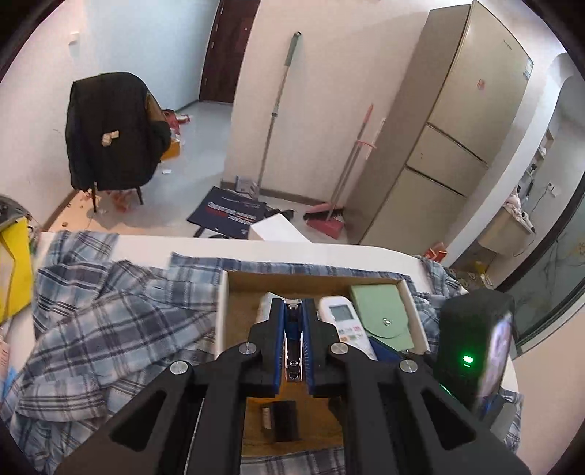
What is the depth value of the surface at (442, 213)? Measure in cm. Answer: The surface at (442, 213) sits about 111.5 centimetres away.
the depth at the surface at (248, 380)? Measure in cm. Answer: It's roughly 6.7 centimetres from the lens.
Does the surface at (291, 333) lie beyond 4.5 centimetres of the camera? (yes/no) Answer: Yes
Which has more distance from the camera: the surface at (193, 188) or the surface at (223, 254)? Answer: The surface at (193, 188).
